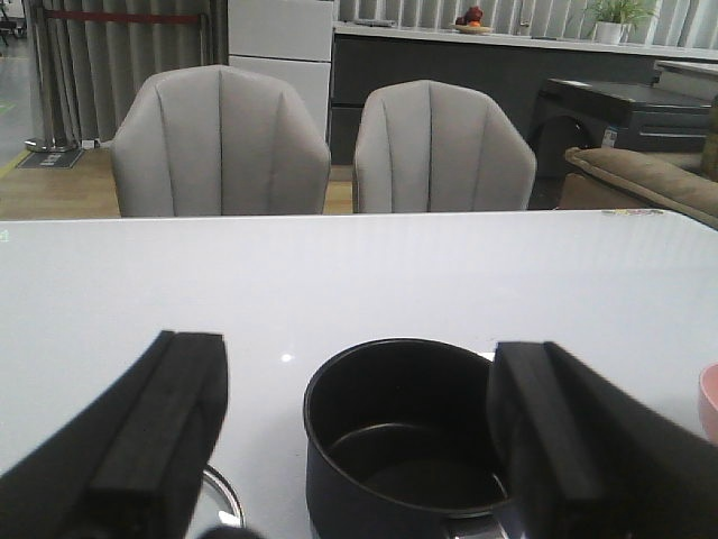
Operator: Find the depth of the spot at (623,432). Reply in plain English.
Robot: Maybe 3.1 inches.
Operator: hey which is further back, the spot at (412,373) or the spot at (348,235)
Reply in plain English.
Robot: I'd go with the spot at (348,235).
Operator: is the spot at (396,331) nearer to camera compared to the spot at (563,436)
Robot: no
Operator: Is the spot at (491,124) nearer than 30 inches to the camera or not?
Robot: no
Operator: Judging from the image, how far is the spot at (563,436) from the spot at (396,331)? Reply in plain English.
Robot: Around 21.8 inches.
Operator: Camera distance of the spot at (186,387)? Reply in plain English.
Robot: I'd say 3.6 inches.
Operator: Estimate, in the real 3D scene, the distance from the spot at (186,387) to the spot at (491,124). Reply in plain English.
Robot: They're about 54.4 inches apart.
